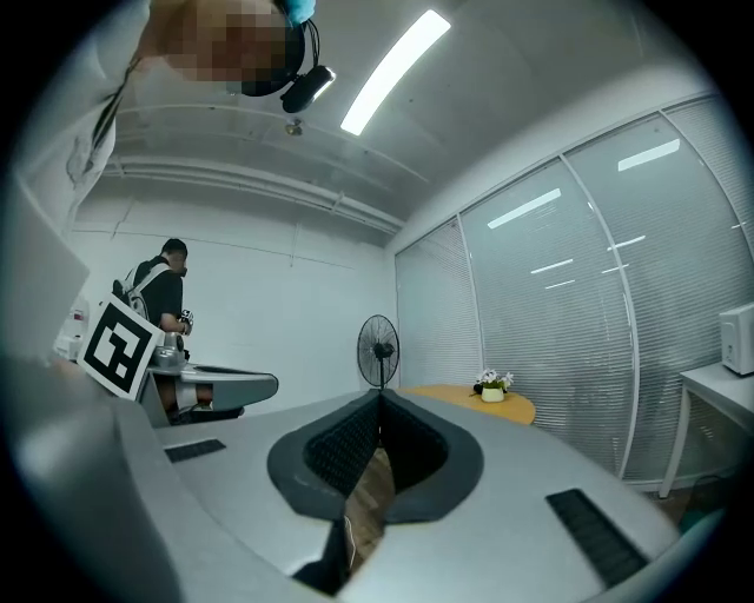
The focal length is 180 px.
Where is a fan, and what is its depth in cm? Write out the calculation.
Position in the image: (378, 349)
Edges: (357, 351), (398, 351)
Apparent span = 398 - 357 = 41 px
Actual span ≈ 45.5 cm
Depth = focal length × actual span / apparent span = 180 × 45.5 / 41 = 199.8 cm
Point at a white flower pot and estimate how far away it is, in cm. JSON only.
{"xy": [490, 395], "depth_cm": 84.4}
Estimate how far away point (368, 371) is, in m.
1.826
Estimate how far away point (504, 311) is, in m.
1.222
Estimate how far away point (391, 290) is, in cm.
246.1
